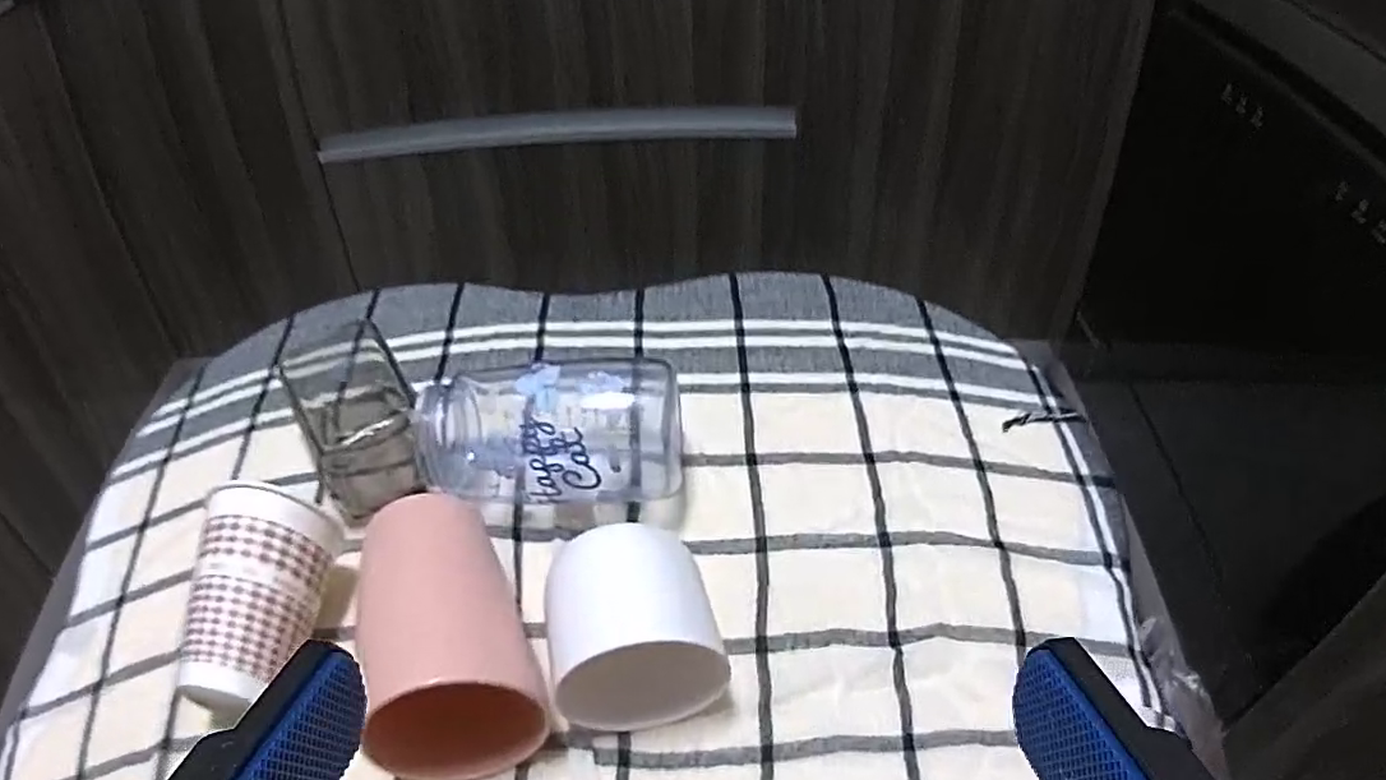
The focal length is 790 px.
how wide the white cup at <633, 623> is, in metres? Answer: 0.062
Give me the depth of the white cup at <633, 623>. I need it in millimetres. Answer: 266
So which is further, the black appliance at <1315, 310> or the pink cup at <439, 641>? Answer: black appliance
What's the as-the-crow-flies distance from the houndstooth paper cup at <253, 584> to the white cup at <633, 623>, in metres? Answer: 0.163
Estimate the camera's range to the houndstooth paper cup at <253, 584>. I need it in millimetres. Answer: 286
